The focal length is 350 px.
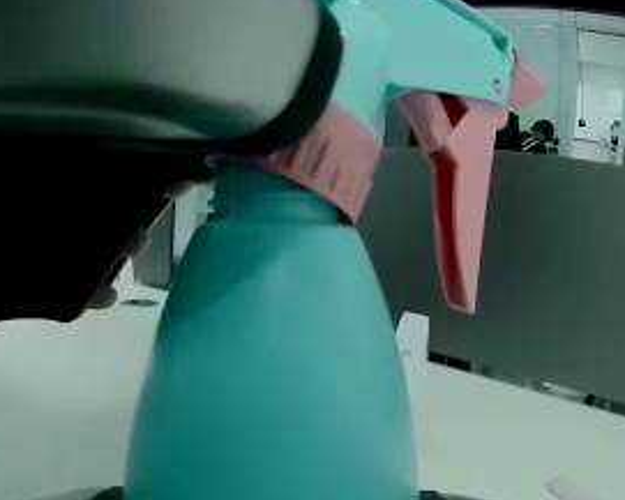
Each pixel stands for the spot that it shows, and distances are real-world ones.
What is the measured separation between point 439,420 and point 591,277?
220mm

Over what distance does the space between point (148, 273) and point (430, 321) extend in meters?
0.57

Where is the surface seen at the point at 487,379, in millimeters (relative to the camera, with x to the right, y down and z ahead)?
(210, 143, 373)

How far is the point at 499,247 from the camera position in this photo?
36.3 centimetres

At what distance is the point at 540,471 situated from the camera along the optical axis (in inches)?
7.46

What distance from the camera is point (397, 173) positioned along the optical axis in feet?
1.39

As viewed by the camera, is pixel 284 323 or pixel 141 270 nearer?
pixel 284 323

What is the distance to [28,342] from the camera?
0.30 m

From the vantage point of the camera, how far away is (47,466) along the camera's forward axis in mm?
130

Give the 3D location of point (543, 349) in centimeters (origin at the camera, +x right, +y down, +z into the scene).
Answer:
(25.1, 9.6, 33.5)

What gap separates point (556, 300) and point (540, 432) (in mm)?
141

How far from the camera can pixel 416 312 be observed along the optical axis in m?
0.41

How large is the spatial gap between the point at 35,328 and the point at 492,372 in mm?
563

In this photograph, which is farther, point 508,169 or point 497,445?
point 508,169

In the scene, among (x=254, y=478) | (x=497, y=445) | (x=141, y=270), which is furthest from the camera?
(x=141, y=270)

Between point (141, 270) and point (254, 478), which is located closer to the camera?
point (254, 478)

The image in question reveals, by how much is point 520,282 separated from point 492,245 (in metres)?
0.05

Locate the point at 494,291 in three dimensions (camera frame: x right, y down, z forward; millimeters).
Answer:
(200, 39, 364)

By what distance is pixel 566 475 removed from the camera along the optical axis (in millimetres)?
184

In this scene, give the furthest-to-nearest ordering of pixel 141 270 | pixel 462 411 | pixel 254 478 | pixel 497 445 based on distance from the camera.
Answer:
pixel 141 270
pixel 462 411
pixel 497 445
pixel 254 478

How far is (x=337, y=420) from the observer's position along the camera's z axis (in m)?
0.05

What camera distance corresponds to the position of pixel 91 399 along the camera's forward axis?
0.692ft

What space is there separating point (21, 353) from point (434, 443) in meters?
0.38
